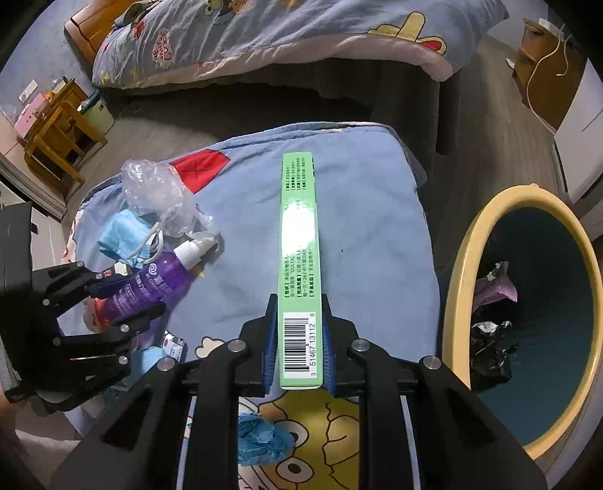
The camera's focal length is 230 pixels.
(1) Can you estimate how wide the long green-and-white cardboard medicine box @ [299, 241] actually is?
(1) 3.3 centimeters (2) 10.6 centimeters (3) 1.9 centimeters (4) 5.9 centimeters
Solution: (3)
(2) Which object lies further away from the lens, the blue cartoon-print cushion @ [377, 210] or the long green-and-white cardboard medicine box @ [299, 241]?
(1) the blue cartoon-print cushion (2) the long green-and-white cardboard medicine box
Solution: (1)
